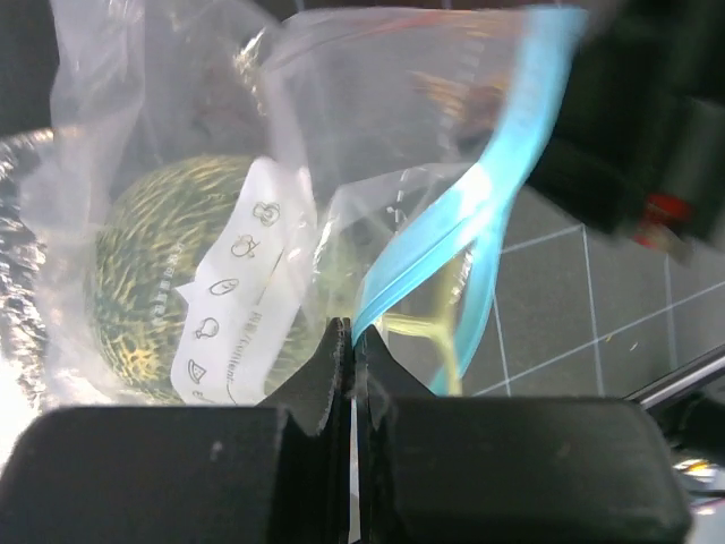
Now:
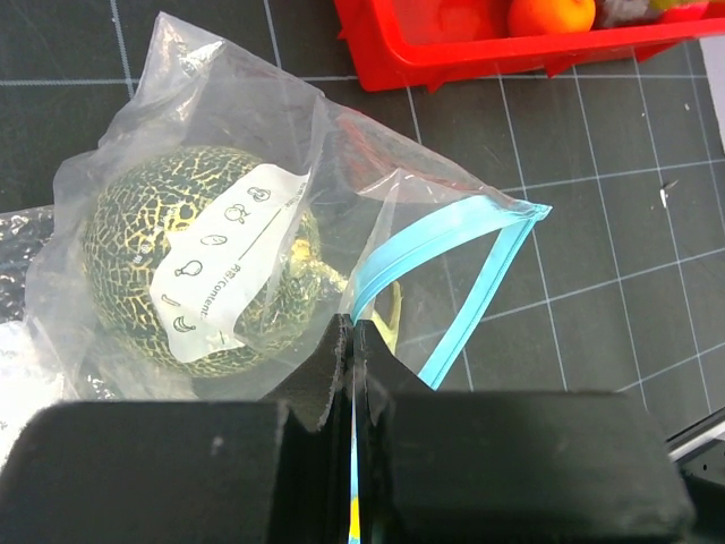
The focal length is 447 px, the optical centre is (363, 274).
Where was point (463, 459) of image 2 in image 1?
on the gripper
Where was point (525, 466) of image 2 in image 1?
on the gripper
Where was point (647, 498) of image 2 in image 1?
on the gripper
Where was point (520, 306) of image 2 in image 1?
[553, 232]
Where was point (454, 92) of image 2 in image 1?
out of view
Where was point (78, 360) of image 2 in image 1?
[88, 307]
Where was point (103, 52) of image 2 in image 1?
out of view
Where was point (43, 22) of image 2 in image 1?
out of view
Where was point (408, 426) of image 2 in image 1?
on the gripper
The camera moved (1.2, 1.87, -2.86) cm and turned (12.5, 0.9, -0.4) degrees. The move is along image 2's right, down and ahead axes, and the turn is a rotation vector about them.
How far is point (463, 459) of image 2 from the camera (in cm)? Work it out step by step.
Match in image 1: it moves with the camera, so can't triangulate
Estimated depth: about 3.1 cm
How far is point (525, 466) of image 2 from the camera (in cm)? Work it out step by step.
Match in image 1: it moves with the camera, so can't triangulate
Estimated depth: about 3.1 cm
